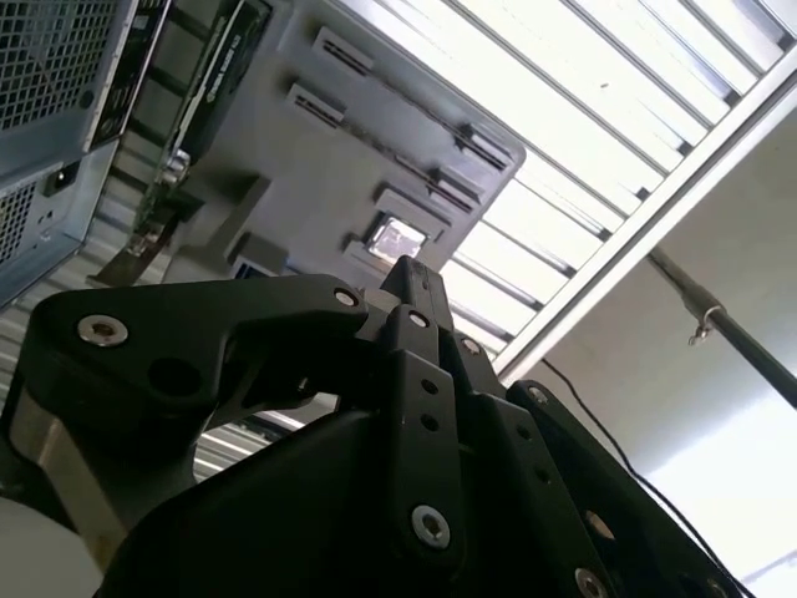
Wider than 2 cm? I mean the square silver processor chip.
(a) No
(b) Yes
b
How far from the camera would you say the square silver processor chip is?
(a) 19.1 cm
(b) 36.2 cm
b
